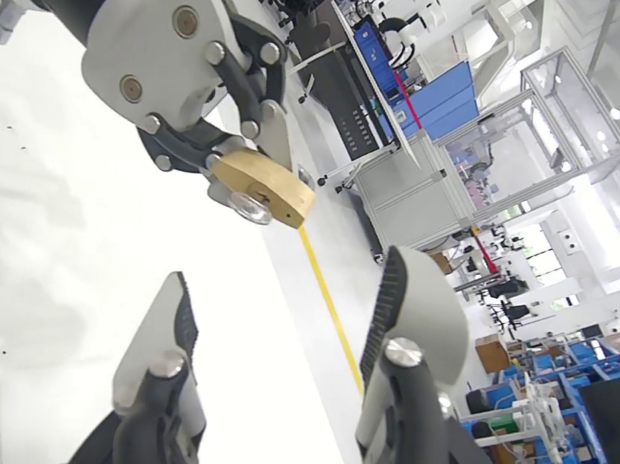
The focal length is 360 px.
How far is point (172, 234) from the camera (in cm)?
43.4
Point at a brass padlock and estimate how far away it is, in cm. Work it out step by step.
Position in the image: (267, 188)
Opposite edges: (222, 155), (308, 211)
Size in pixels = √((308 − 222)² + (211 − 155)²) = 103 px
Actual size ≈ 5.0 cm
Depth = focal length × actual size ÷ size in pixels = 360 × 5.0 ÷ 103 = 17.5 cm
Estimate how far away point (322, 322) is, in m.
2.099
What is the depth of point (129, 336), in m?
0.340
